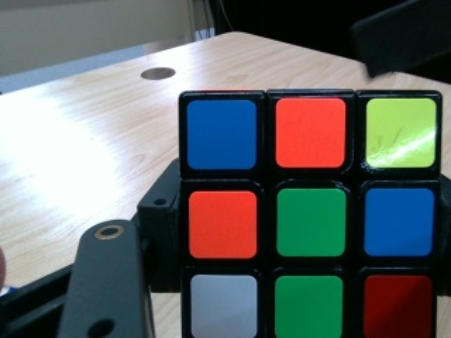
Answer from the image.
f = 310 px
Input: How far from the camera would you say the cube is? (in cm) A rough figure will do.
Output: It's roughly 7 centimeters from the lens.
